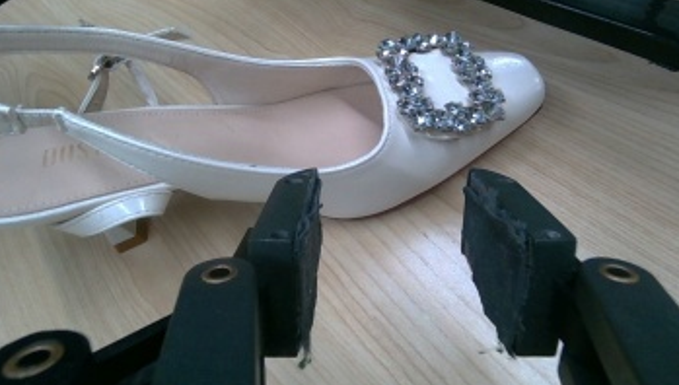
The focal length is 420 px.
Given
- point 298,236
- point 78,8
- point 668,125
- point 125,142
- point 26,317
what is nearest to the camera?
point 298,236

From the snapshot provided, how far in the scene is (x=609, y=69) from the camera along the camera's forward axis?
7.62 inches

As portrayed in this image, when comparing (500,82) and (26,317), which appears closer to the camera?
(500,82)

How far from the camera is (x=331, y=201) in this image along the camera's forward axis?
0.173 meters

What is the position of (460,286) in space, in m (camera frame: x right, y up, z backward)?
(0.047, -0.037, -0.163)

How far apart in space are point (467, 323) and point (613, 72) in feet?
0.455

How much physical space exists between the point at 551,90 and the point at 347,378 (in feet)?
0.520

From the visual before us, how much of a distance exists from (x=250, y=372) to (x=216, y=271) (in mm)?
23

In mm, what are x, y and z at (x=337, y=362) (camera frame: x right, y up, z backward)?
(0, -64, -162)

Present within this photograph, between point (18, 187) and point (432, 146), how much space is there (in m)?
0.165

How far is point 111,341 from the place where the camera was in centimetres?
19.3

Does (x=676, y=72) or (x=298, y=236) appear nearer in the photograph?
(x=298, y=236)

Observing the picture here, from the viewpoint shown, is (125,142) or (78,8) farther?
(78,8)

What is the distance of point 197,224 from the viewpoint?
0.701 ft

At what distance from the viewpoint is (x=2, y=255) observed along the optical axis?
23.9 centimetres

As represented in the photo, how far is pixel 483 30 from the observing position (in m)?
0.228

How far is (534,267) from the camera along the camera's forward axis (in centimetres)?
6.9

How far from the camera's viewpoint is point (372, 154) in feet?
0.512

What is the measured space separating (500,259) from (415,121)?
0.090m

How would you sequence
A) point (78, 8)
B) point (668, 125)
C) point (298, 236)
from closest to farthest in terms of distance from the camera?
point (298, 236) → point (668, 125) → point (78, 8)

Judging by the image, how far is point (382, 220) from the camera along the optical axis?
0.186 m

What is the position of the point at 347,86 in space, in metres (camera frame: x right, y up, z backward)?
(0.004, 0.049, -0.196)

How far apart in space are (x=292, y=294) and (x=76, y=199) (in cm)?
14.0
